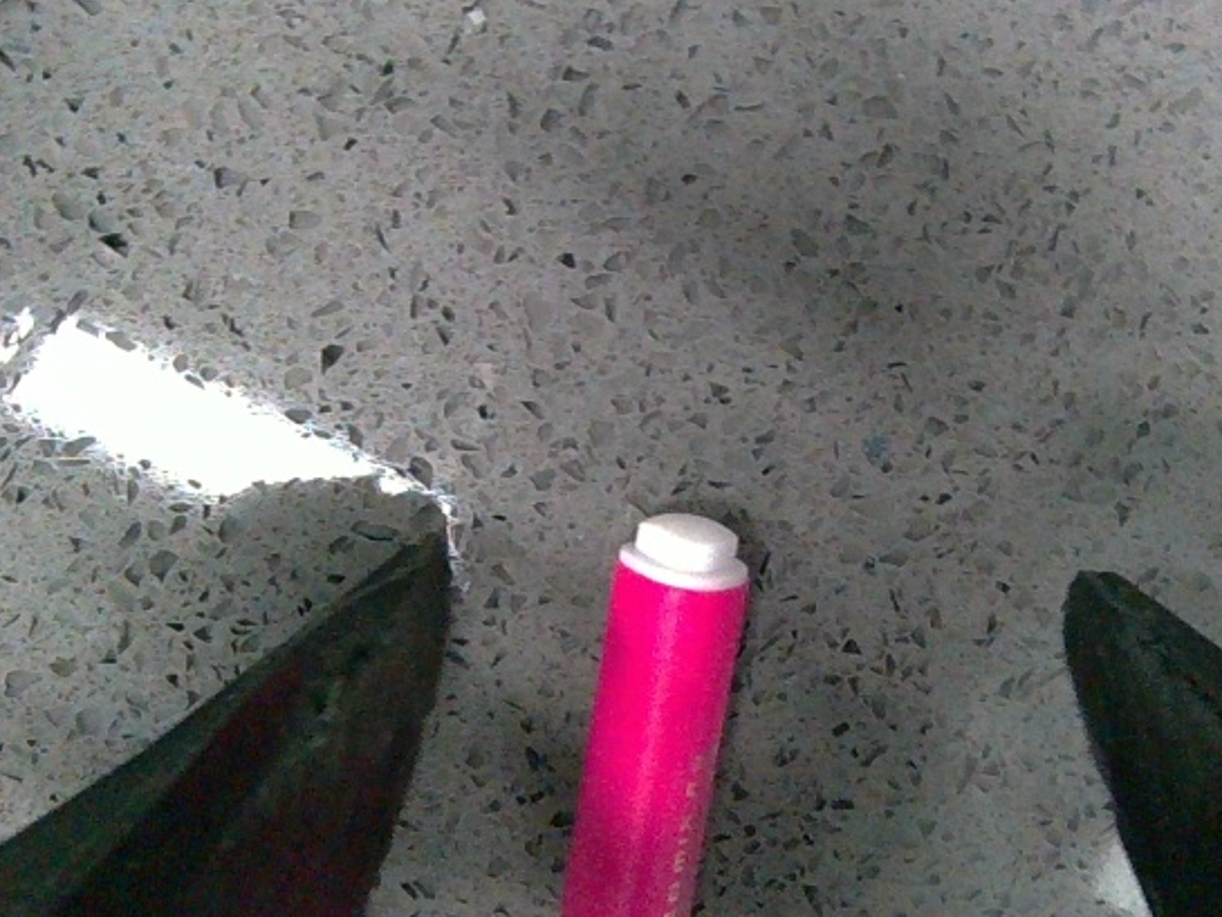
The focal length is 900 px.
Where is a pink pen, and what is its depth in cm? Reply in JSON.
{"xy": [660, 727], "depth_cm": 9.5}
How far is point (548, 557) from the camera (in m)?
0.102
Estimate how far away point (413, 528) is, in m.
0.099
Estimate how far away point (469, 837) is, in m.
0.101
